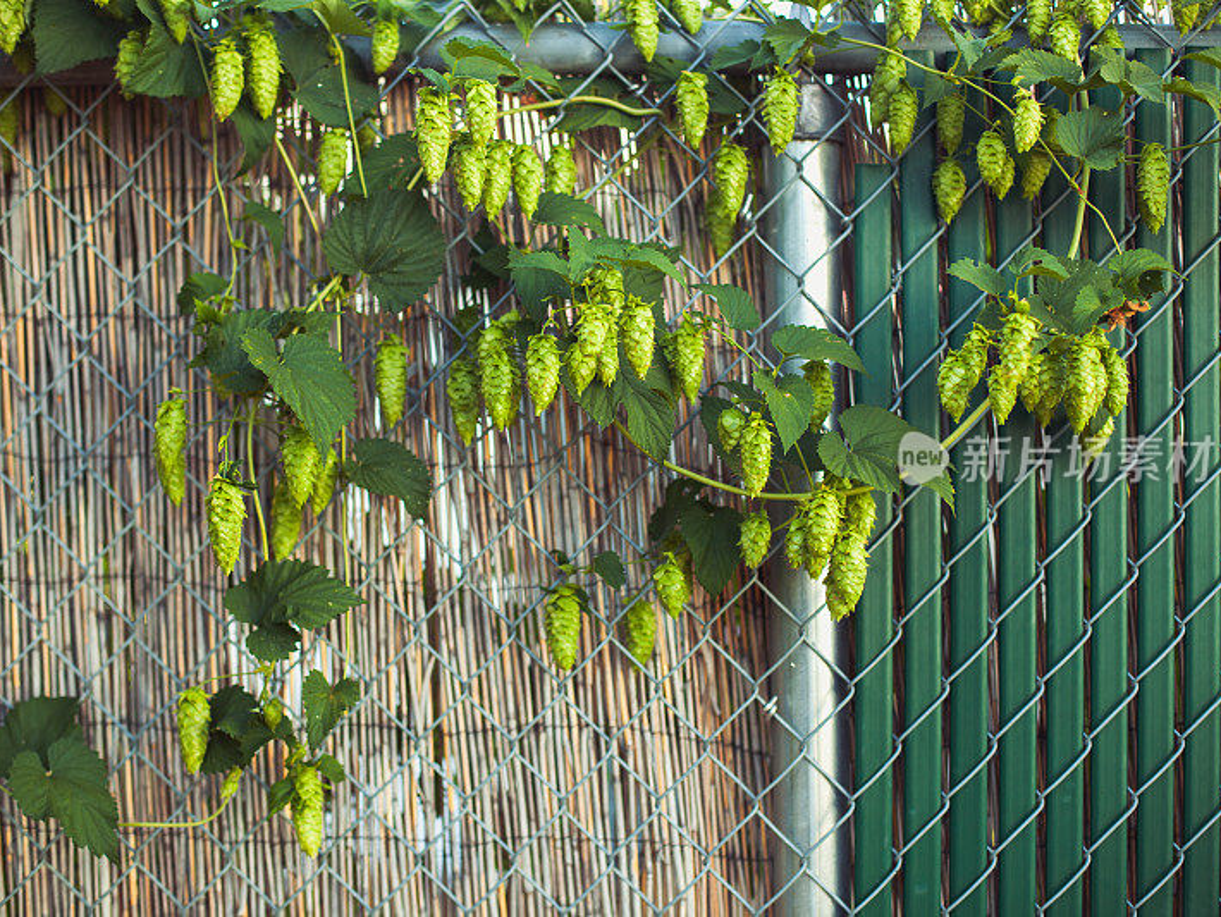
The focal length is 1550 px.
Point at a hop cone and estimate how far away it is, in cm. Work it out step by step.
Pixel: (171, 448)
Edges: (172, 394), (176, 504)
Apparent size = √((176 - 172)² + (504 - 394)²) = 110 px
True size ≈ 7.8 cm
Distance from the camera = focal length × true size / apparent size = 1550 × 7.8 / 110 = 109.9 cm
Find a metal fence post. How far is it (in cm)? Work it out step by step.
Pixel: (797, 594)
Edges: (810, 85), (810, 910)
Apparent size = 910 - 85 = 825 px
True size ≈ 62.0 cm
Distance from the camera = focal length × true size / apparent size = 1550 × 62.0 / 825 = 116.5 cm
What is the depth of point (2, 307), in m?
1.193
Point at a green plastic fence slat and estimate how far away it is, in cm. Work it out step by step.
Pixel: (1153, 561)
Edges: (1153, 52), (1153, 912)
Apparent size = 912 - 52 = 860 px
True size ≈ 65.5 cm
Distance from the camera = focal length × true size / apparent size = 1550 × 65.5 / 860 = 118.1 cm
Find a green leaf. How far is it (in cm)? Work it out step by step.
Pixel: (387, 246)
Edges: (341, 212), (435, 281)
Apparent size = √((435 - 341)² + (281 - 212)²) = 117 px
True size ≈ 8.5 cm
Distance from the camera = focal length × true size / apparent size = 1550 × 8.5 / 117 = 112.6 cm
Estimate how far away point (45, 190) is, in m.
1.184
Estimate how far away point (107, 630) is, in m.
1.181
